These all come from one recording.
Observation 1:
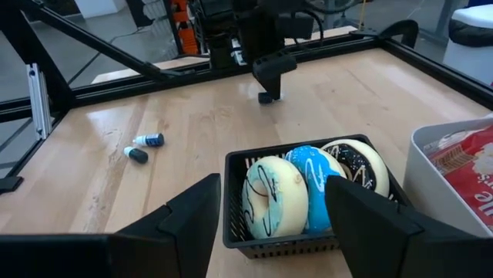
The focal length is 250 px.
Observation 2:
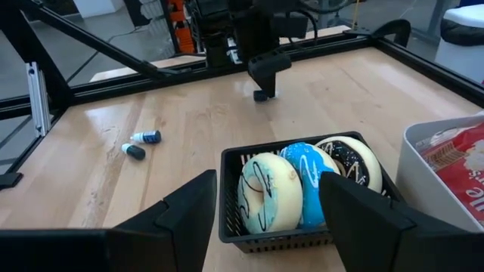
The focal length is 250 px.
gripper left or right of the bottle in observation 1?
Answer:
Right.
